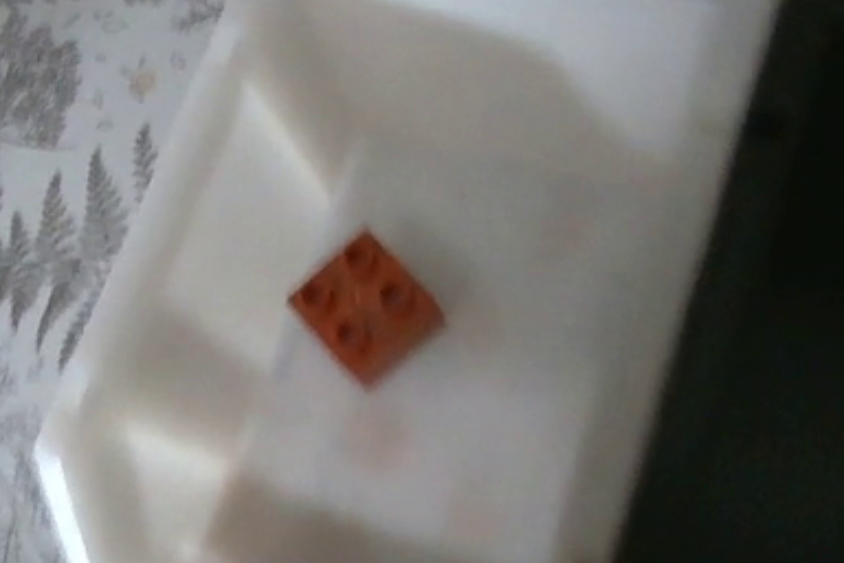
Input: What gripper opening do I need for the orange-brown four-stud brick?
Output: 3.0 centimeters
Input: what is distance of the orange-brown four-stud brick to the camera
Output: 23.8 centimeters
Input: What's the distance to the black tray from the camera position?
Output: 21.2 centimeters
